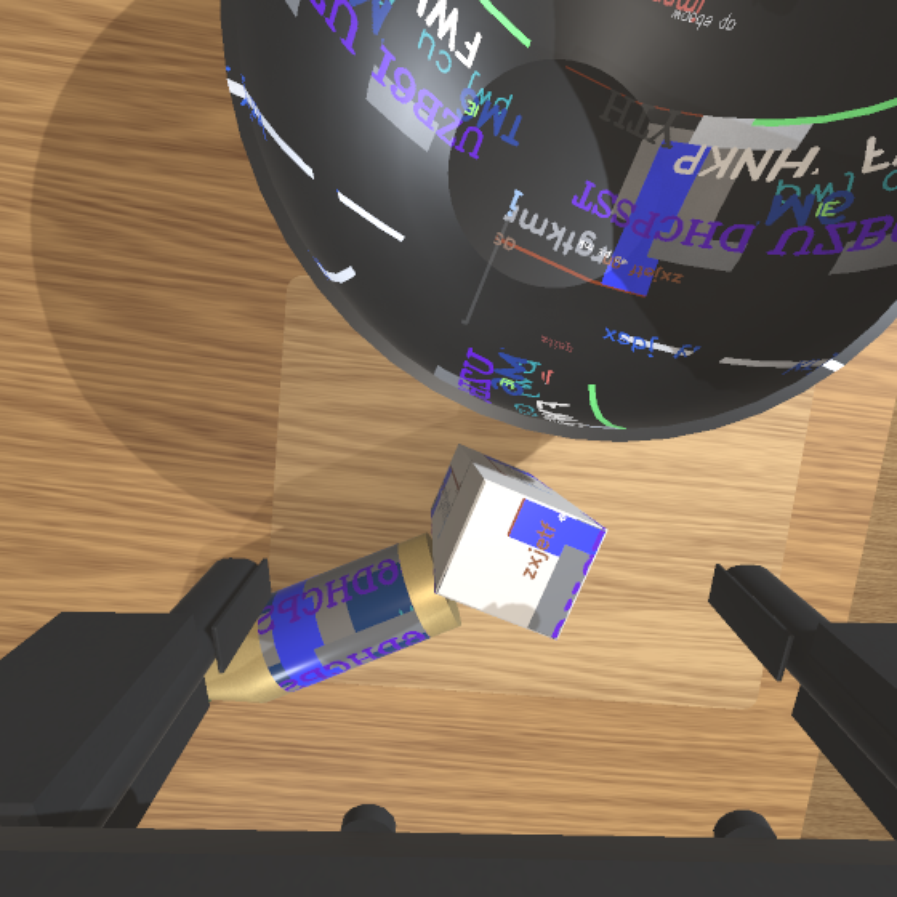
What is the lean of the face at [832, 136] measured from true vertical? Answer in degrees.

33

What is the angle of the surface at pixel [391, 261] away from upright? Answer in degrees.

45

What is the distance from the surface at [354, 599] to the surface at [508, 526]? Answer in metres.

0.104

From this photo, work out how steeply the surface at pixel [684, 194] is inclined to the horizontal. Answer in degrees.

30

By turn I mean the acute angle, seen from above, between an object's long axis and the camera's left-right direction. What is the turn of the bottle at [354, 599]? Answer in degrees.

21

